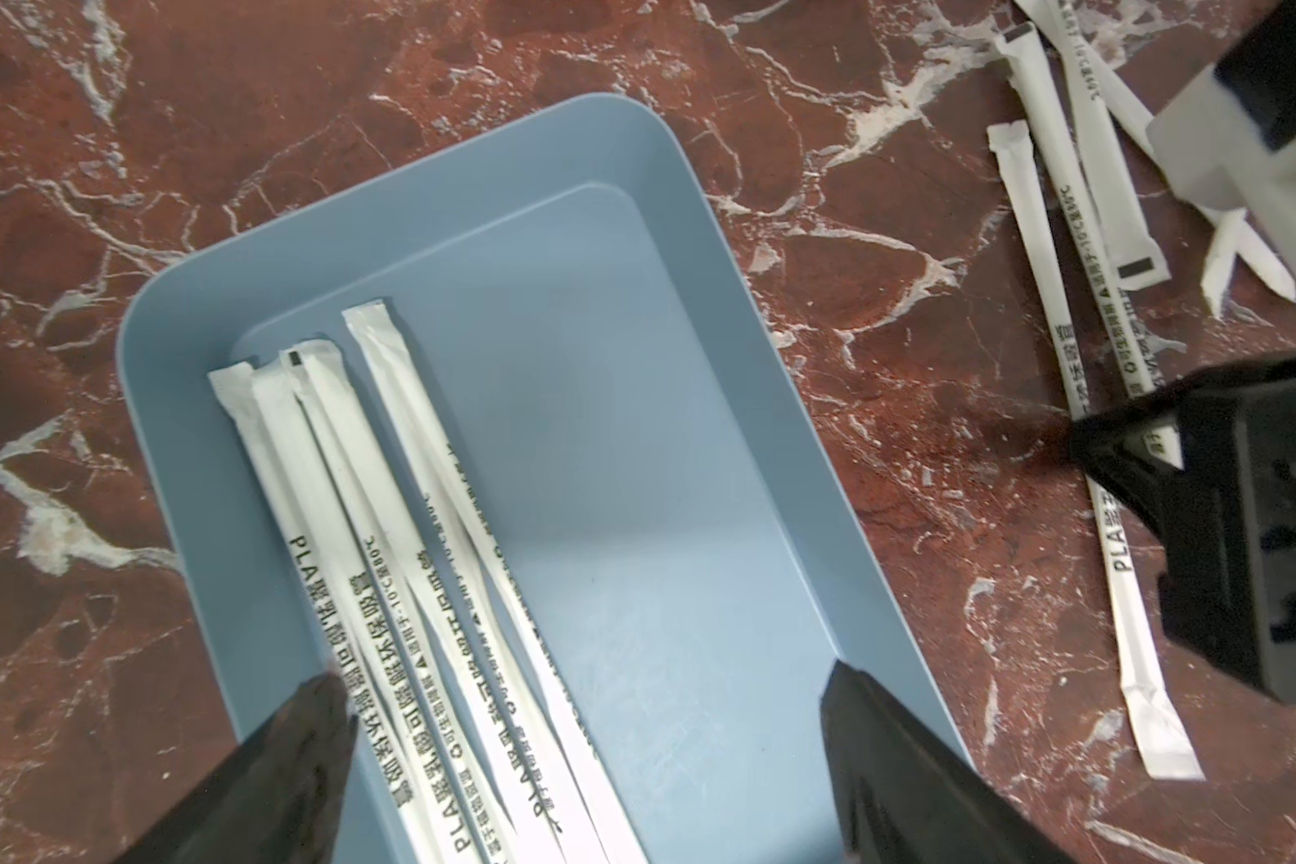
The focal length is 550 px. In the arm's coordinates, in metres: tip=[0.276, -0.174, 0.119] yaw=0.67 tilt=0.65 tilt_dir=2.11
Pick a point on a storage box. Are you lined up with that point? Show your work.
Storage box: pixel (660, 450)
Spot straight below the gripper: (560, 590)
Error right in the image ≈ 0.037 m
Error up in the image ≈ 0.046 m
Image right, in the arm's axes = (cos(yaw), sin(yaw)) = (cos(0.67), sin(0.67)) = (0.784, 0.621)
Image up, in the arm's axes = (-sin(yaw), cos(yaw)) = (-0.621, 0.784)
Move = error right * image right + error up * image up = 0.037 * (0.784, 0.621) + 0.046 * (-0.621, 0.784) = (0.000, 0.059) m
New position = tip + move = (0.276, -0.174) + (0.000, 0.059) = (0.276, -0.115) m
Length of the move = sqrt(0.000^2 + 0.059^2) = 0.059 m
Lined up (within 0.02 m)? 0.059 >= 0.02, so no
